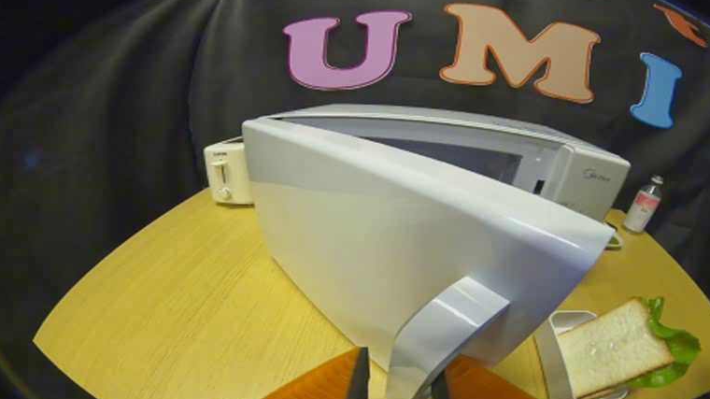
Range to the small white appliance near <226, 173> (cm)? 57cm, roughly.
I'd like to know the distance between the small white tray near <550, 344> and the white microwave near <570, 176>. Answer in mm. roughly 196mm
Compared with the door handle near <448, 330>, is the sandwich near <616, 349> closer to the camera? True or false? False.
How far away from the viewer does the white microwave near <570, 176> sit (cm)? I'd say 25cm.
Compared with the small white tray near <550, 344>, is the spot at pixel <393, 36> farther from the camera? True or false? True.
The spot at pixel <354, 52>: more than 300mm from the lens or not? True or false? True.
